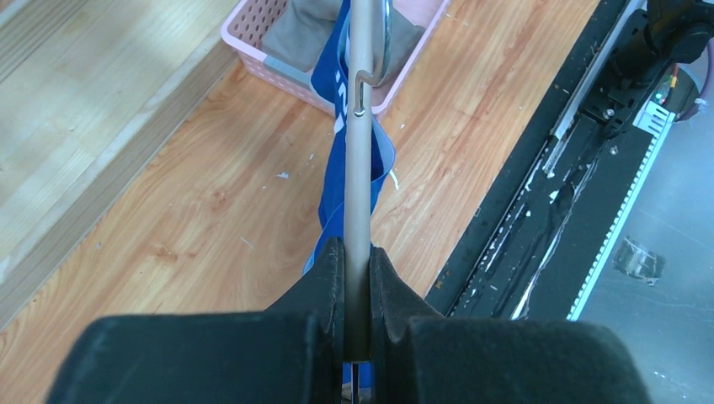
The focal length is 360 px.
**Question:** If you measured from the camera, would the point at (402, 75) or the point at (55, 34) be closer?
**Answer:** The point at (402, 75).

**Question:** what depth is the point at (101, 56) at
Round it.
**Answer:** Roughly 48 centimetres from the viewpoint.

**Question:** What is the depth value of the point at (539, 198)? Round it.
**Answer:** I'd estimate 46 centimetres.

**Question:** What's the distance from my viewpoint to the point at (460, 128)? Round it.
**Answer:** About 48 centimetres.

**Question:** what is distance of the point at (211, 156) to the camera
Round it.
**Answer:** The point at (211, 156) sits about 46 centimetres away.

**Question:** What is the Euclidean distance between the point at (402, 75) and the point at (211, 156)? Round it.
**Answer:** About 25 centimetres apart.

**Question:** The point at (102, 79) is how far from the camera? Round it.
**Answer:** That's 47 centimetres.

